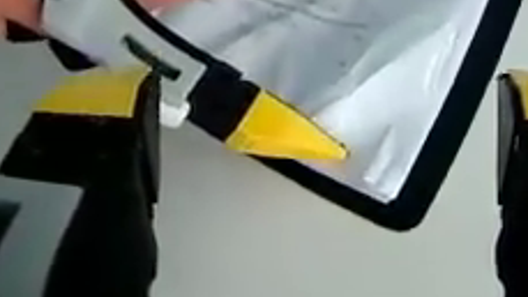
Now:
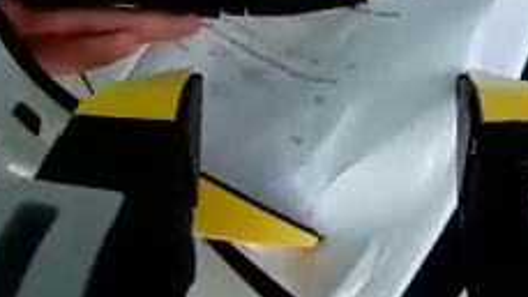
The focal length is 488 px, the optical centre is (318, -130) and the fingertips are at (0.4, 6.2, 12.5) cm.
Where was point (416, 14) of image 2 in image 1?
out of view
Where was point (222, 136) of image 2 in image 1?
[256, 65]
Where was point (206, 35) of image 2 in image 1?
out of view
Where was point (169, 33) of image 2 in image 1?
out of view
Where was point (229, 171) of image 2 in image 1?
[273, 86]
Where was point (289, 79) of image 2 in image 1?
[309, 20]
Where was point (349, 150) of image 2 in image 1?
[367, 69]
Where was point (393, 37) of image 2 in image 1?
out of view
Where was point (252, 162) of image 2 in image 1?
[290, 80]
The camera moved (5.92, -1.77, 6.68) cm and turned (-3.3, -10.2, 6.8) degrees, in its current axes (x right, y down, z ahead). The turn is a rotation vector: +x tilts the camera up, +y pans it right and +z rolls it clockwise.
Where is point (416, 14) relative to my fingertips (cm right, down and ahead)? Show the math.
Same point in image 1: out of view, so can't triangulate
Depth ≈ 16.3 cm
Right of the camera ≈ 3.4 cm
Down from the camera ≈ 5.1 cm
Offset = (right, down, depth) − fingertips = (3.4, 5.1, 16.3) − (0.4, 6.2, 12.5) = (3.0, -1.1, 3.8) cm
If I closed now, would that point be between the fingertips? no
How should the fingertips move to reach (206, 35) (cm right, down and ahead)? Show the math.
Same point in image 1: out of view, so can't triangulate
Depth ≈ 21.9 cm
Right of the camera ≈ -5.4 cm
Down from the camera ≈ 7.9 cm
Offset = (right, down, depth) − fingertips = (-5.4, 7.9, 21.9) − (0.4, 6.2, 12.5) = (-5.8, 1.7, 9.4) cm
If I closed now, would that point be between the fingertips? no
